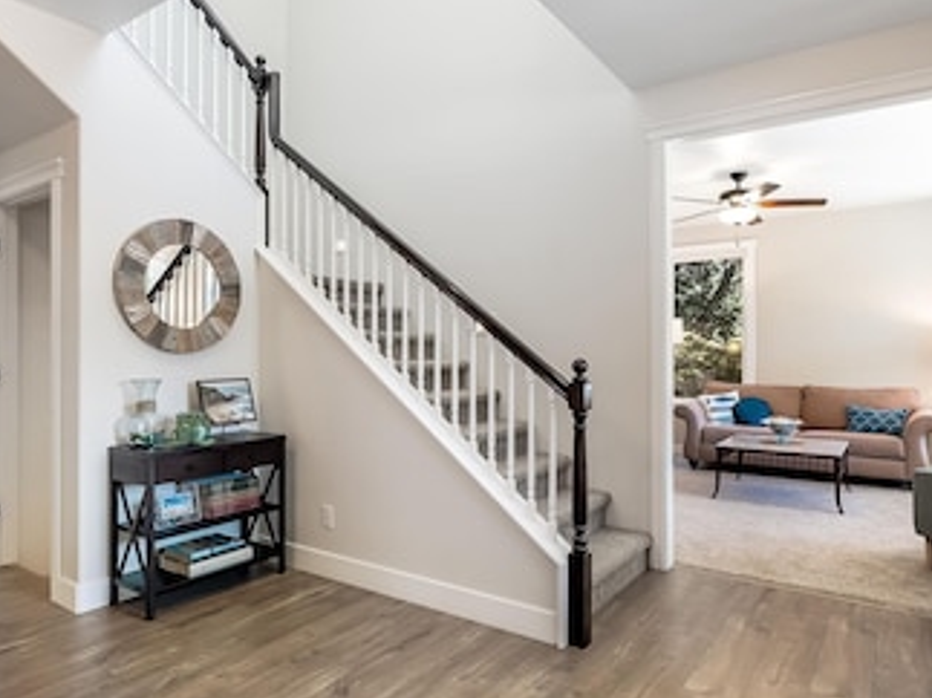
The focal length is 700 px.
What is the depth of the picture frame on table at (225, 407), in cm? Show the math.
Edge pixels: (194, 402), (255, 402)
Real size ≈ 34.3 cm
Size in the image = 255 - 194 = 61 px
Distance = focal length × real size / size in the image = 700 × 34.3 / 61 = 393.6 cm
